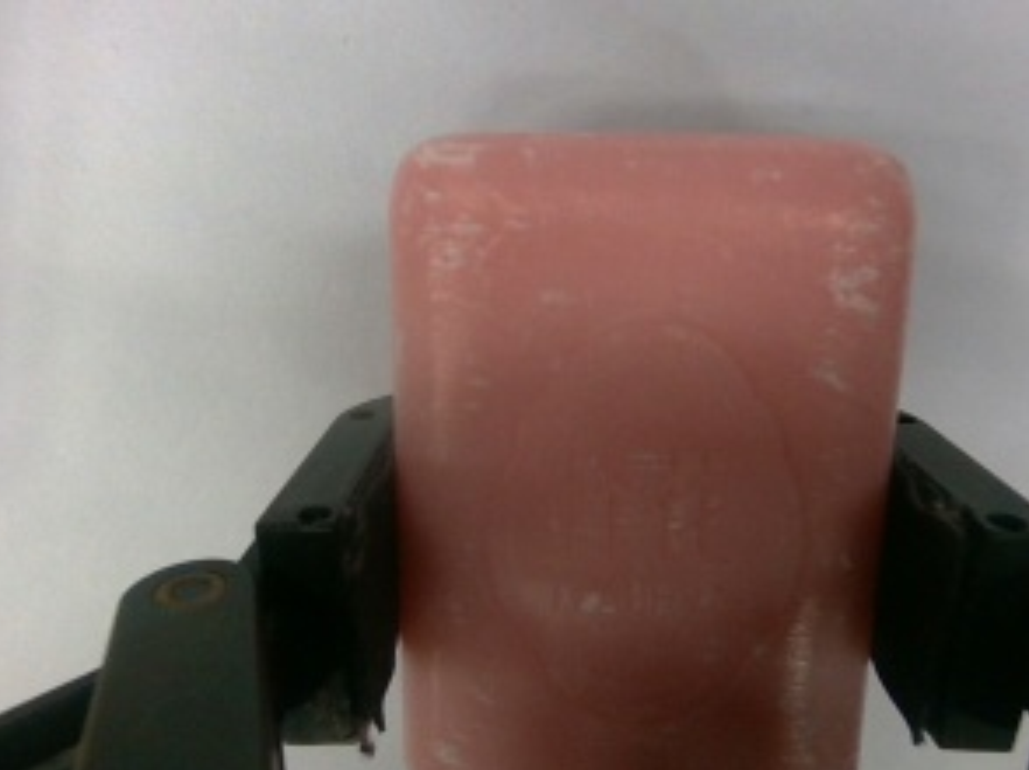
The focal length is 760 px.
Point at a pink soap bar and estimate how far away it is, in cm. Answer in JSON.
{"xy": [652, 281], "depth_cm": 6.7}
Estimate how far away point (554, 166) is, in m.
0.068
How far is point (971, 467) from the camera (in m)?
0.077
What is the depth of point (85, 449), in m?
0.124
